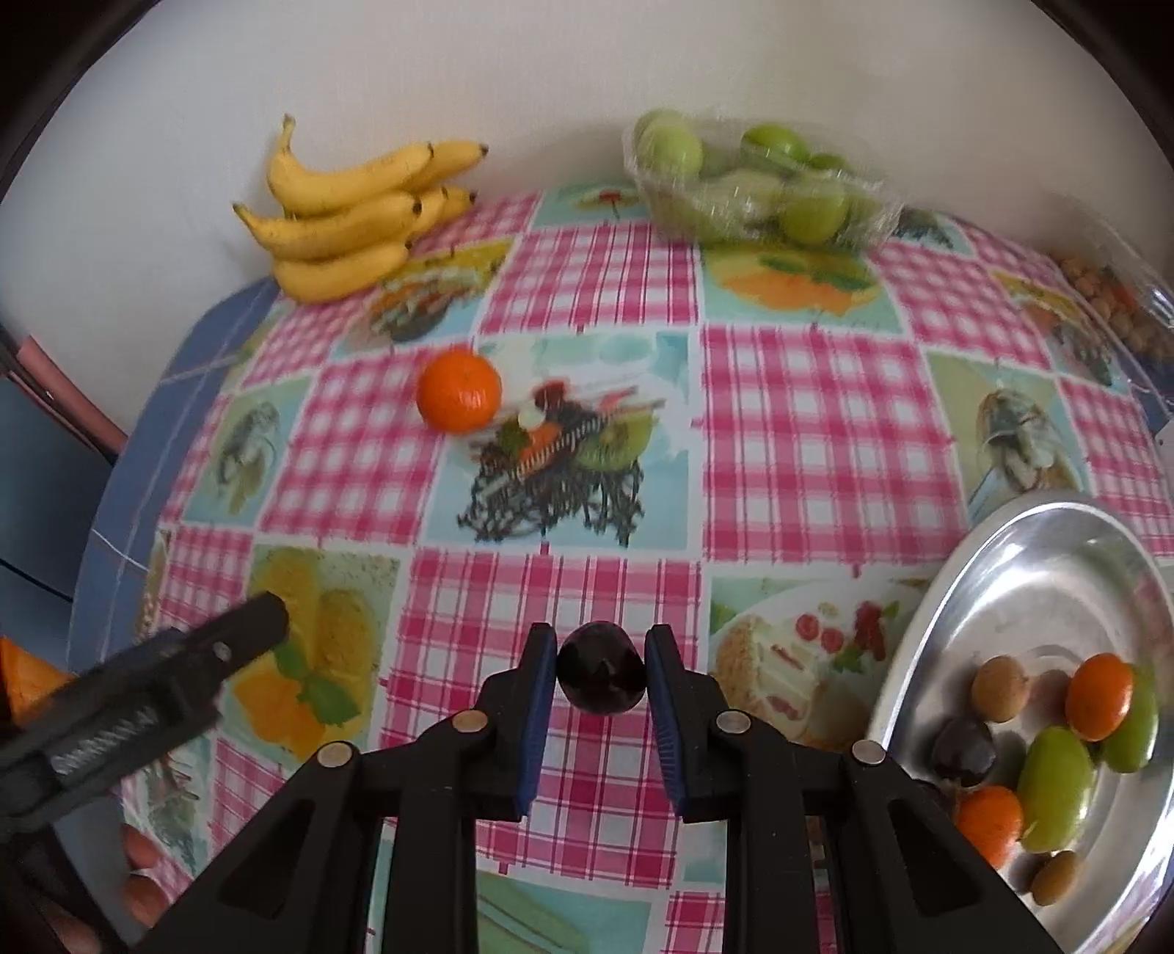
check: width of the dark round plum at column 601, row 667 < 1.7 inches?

Yes

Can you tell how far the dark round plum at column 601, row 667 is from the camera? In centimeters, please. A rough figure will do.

Around 11 centimeters

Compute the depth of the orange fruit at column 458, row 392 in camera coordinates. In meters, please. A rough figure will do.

Around 0.18 meters

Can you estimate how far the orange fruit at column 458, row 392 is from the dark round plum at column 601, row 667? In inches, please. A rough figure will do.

Around 5 inches

